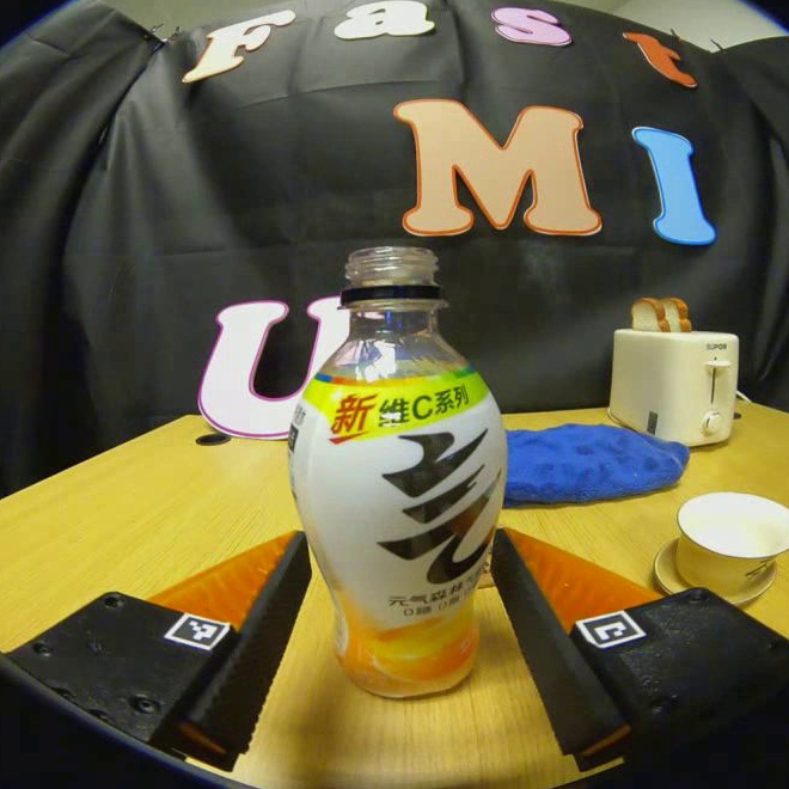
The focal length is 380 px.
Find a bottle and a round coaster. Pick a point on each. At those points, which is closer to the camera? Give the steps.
Bottle: pixel (395, 442), depth ≈ 8.9 cm
Round coaster: pixel (666, 572), depth ≈ 17.3 cm
Depths: 8.9 < 17.3
Closer: bottle
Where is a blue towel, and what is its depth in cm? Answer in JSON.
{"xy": [575, 460], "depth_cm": 37.0}
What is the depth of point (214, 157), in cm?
64.9
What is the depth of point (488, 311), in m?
0.684
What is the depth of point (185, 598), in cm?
8.0
